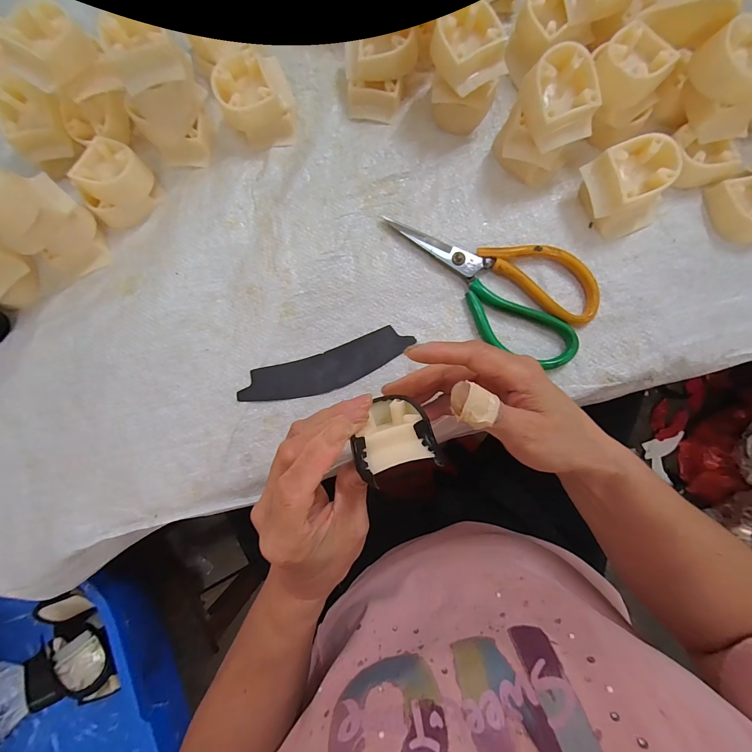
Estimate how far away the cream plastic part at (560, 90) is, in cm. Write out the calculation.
Endpoints: (550, 47), (585, 138)
Real span ≈ 7.5 cm
Span in the image = √((585 − 550)² + (138 − 47)²) = 97 px
Focal length ≈ 330 px
Distance = focal length × real span ÷ span in the image = 330 × 7.5 ÷ 97 = 25.5 cm
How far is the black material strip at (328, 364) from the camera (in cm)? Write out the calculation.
Endpoints: (237, 399), (416, 340)
Real span ≈ 16.4 cm
Span in the image = √((416 − 237)² + (399 − 340)²) = 188 px
Distance = focal length × real span ÷ span in the image = 330 × 16.4 ÷ 188 = 28.8 cm
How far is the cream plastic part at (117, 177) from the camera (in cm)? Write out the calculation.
Endpoints: (84, 151), (146, 218)
Real span ≈ 8.0 cm
Span in the image = √((146 − 84)² + (218 − 151)²) = 91 px
Distance = focal length × real span ÷ span in the image = 330 × 8.0 ÷ 91 = 29.0 cm
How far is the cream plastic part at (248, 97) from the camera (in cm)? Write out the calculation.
Endpoints: (234, 52), (277, 146)
Real span ≈ 9.2 cm
Span in the image = √((277 − 234)² + (146 − 52)²) = 103 px
Distance = focal length × real span ÷ span in the image = 330 × 9.2 ÷ 103 = 29.5 cm
